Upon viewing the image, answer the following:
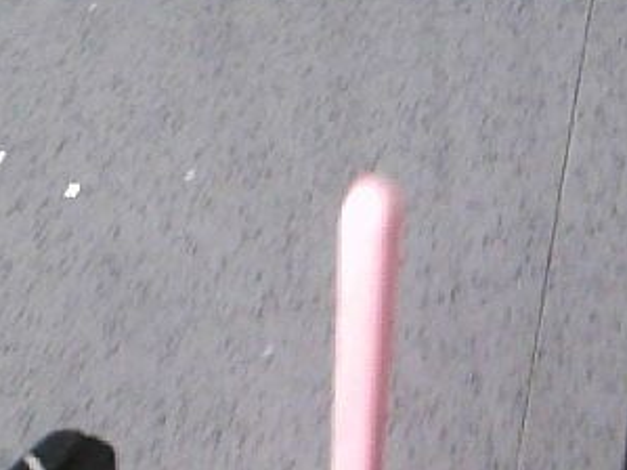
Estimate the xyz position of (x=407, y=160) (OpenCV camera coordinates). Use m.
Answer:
(0.038, -0.030, 0.417)

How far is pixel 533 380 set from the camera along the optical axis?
1.145 ft

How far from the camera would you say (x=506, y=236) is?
0.386 meters

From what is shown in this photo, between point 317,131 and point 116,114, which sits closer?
point 317,131

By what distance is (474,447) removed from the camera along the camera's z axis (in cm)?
34.0

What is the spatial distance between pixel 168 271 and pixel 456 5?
0.176m

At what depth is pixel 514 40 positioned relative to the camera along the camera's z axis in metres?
0.441

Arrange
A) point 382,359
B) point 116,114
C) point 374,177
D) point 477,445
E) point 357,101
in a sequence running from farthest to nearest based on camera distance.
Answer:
point 116,114 > point 357,101 > point 374,177 > point 477,445 > point 382,359

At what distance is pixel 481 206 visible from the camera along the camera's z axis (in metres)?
0.396

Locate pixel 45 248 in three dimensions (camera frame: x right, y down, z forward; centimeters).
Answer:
(-11.2, 0.6, 43.6)

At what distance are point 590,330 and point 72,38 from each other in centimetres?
29.5

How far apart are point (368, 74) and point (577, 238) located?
0.126 meters

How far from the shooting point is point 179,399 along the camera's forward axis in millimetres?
378

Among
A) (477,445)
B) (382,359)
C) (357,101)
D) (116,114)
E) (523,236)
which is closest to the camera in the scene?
(382,359)

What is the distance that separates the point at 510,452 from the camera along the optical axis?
0.337 meters

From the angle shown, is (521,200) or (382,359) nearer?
(382,359)

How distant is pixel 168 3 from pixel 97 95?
6.3 centimetres

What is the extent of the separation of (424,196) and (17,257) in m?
0.172

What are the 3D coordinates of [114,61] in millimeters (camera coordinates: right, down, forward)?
(-95, -83, 494)

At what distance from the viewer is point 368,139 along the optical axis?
0.429 metres

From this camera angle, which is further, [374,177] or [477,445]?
[374,177]

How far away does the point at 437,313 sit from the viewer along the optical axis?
37.3 cm

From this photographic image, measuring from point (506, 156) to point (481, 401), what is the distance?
10.7cm
